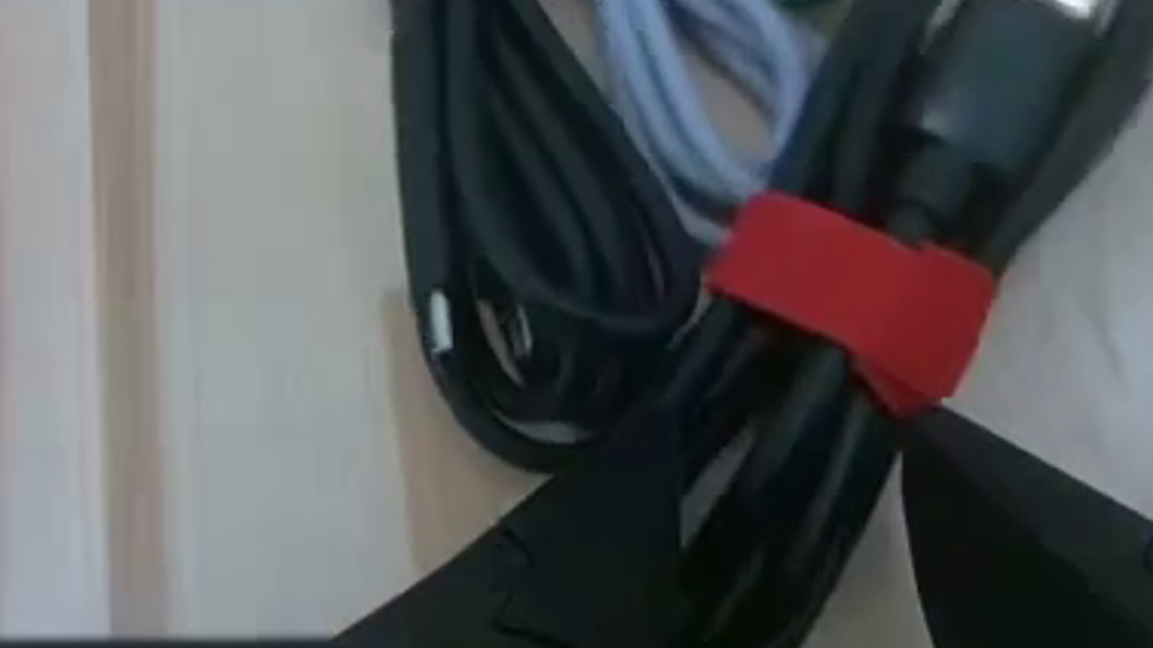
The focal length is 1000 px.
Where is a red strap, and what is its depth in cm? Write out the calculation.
Pixel: (848, 301)
Opposite edges: (729, 233), (970, 354)
Size in pixels = √((970 − 729)² + (354 − 233)²) = 270 px
Actual size ≈ 2.9 cm
Depth = focal length × actual size / size in pixels = 1000 × 2.9 / 270 = 10.7 cm
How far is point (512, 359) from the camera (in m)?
0.12
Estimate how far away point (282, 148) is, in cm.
15.4
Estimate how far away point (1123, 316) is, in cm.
12.8
